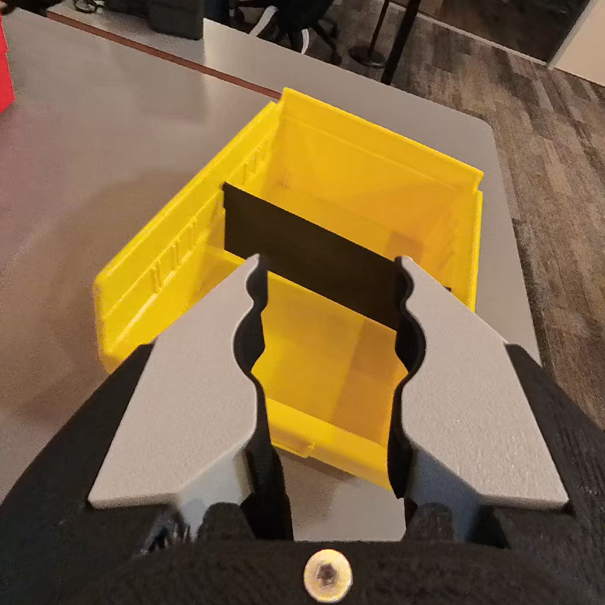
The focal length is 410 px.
For the log: distance between the spot at pixel 10,373 and the spot at pixel 215,382?
A. 26.9 centimetres
B. 15.7 centimetres
=> A
what depth is the spot at pixel 603,166 at
A. 240.2 centimetres
B. 946.3 centimetres
C. 476.8 centimetres
=> A
Please identify which of the spot at pixel 242,235 and the spot at pixel 10,373 is nearest the camera.
A. the spot at pixel 10,373
B. the spot at pixel 242,235
=> A
Is the spot at pixel 301,48 less than 400 centimetres away from where the picture was taken?
A. No
B. Yes
=> B
Please tell me the depth of the spot at pixel 215,382 as seen from the camera.
A. 17.5 centimetres
B. 8.5 centimetres
=> B
What depth would a depth sensor at the camera report for the spot at pixel 354,121?
A. 38.6 centimetres
B. 55.8 centimetres
=> A
